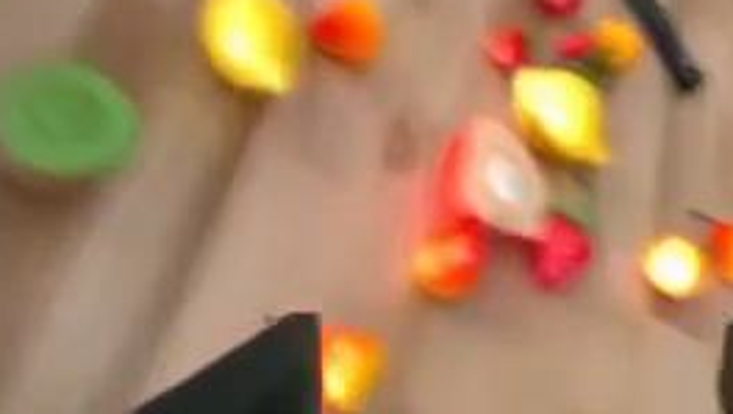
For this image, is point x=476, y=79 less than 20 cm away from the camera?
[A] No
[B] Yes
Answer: [A]
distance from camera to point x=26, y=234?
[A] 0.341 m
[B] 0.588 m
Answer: [A]
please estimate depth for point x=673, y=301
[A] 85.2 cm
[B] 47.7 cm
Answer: [B]
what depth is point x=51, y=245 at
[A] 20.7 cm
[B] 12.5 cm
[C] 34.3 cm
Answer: [C]
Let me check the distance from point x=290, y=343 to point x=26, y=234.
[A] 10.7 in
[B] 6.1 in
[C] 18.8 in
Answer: [A]
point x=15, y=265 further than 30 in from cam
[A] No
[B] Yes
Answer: [A]
